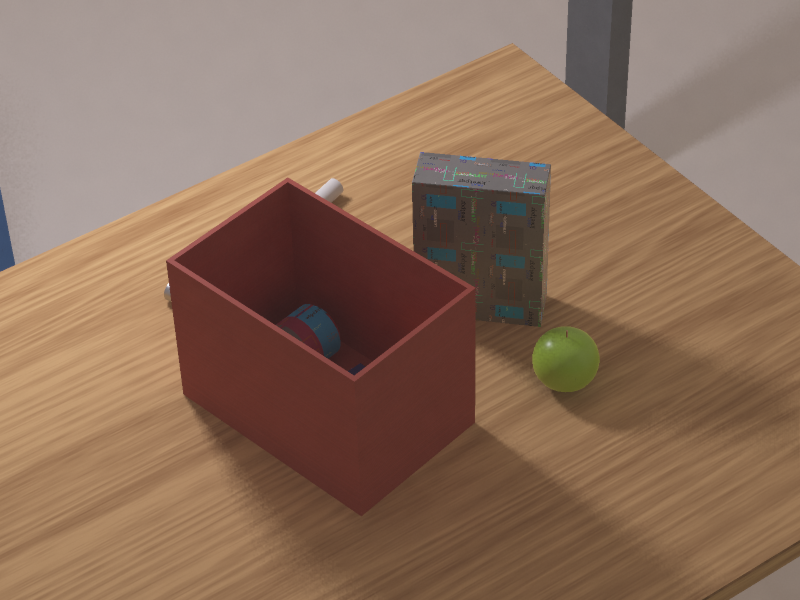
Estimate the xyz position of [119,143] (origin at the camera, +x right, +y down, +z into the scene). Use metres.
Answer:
(-0.573, -0.320, 4.340)

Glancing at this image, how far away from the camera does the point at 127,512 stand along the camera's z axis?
8.091 ft

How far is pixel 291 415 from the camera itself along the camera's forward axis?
244.3cm

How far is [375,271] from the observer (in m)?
2.52

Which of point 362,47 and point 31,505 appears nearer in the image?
point 31,505

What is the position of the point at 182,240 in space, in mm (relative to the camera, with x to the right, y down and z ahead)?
(-288, -79, 2817)

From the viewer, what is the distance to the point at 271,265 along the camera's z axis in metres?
2.61

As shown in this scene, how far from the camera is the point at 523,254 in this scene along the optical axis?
2601 mm

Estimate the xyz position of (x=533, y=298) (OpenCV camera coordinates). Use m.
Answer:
(0.166, -0.002, 2.648)

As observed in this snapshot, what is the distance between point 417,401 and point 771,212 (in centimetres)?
186.9

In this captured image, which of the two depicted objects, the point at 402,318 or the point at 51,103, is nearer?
the point at 402,318

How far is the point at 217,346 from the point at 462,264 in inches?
13.44

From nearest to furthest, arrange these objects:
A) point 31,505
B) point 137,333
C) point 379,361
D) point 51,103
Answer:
point 379,361
point 31,505
point 137,333
point 51,103

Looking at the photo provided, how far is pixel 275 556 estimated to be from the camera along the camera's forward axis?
2.41 m

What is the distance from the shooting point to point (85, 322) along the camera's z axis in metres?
2.70

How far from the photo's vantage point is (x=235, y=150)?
4315mm

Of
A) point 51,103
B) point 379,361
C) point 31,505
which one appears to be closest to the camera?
point 379,361

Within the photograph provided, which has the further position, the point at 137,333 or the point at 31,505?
the point at 137,333

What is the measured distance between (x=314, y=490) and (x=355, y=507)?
61 mm

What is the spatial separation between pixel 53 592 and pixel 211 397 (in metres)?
0.32

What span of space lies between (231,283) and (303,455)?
0.782 feet

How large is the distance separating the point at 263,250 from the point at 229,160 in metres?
1.73

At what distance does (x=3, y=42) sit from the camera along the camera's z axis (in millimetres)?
4607
